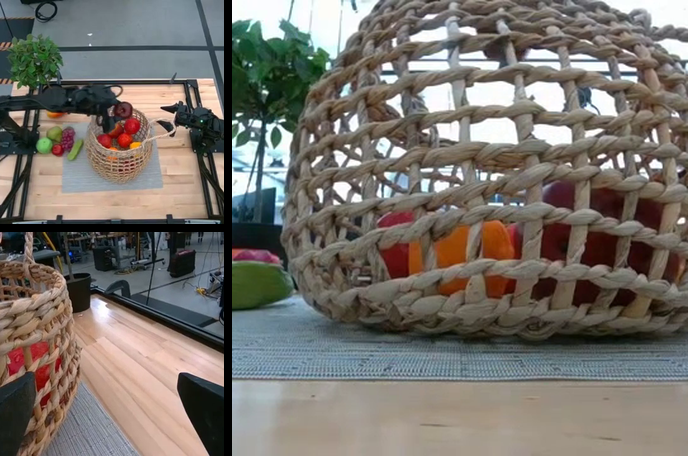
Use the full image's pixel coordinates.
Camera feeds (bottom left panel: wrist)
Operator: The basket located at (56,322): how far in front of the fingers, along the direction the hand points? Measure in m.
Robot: 0.070 meters
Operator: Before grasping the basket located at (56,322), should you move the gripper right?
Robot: no
